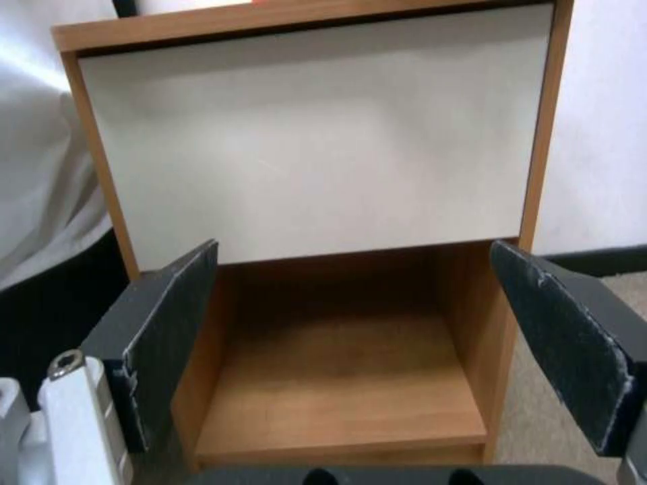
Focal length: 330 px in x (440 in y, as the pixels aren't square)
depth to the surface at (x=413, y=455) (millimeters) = 420
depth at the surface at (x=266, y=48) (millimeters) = 241
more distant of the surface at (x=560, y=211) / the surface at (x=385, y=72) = surface at (x=560, y=211)
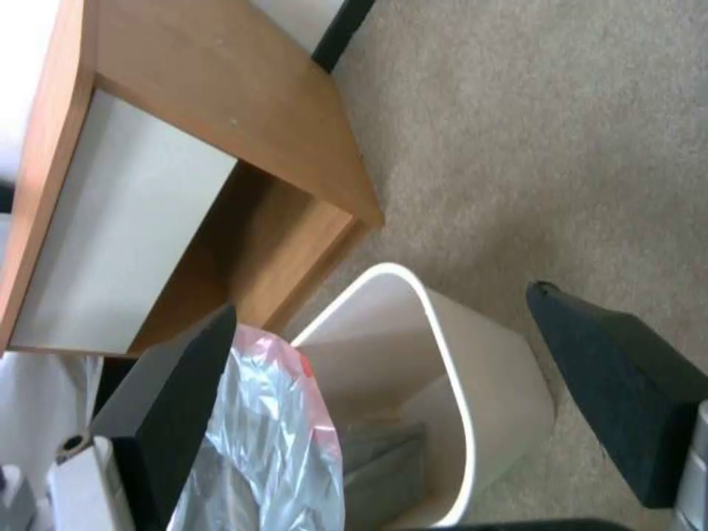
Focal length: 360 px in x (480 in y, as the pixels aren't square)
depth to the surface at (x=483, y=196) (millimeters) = 521
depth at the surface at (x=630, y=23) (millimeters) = 428
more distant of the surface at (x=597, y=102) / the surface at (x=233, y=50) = surface at (x=233, y=50)
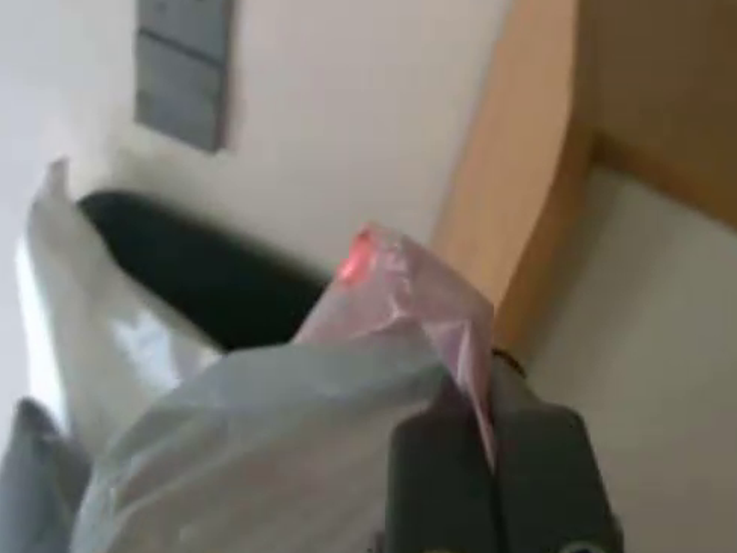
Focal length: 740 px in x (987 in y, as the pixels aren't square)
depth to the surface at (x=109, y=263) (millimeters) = 833
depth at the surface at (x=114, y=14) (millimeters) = 716
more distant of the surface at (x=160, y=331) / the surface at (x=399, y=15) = surface at (x=160, y=331)
